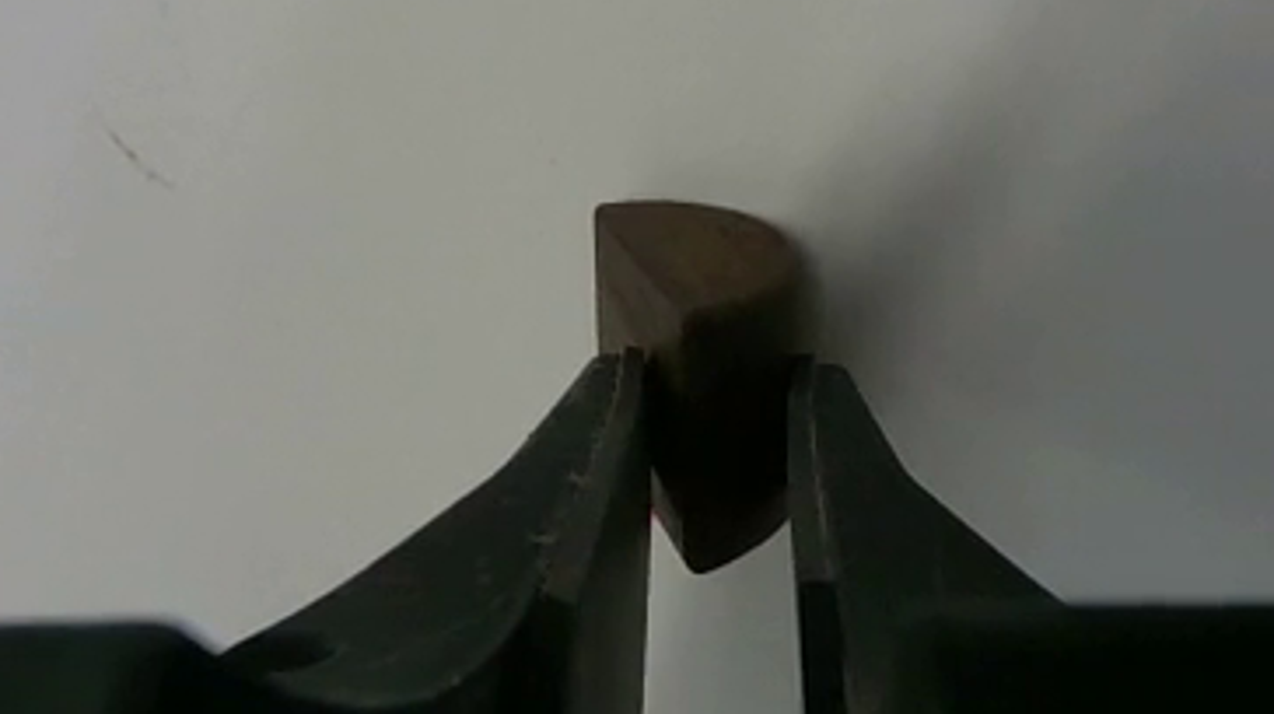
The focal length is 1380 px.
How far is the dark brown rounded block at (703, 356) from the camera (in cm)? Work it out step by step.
Real span ~ 4.0 cm
Edges: (703, 208), (703, 568)
Apparent span = 568 - 208 = 360 px
Depth = focal length * real span / apparent span = 1380 * 4.0 / 360 = 15.3 cm
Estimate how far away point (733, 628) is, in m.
0.179
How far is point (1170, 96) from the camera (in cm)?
13.1
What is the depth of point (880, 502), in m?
0.102
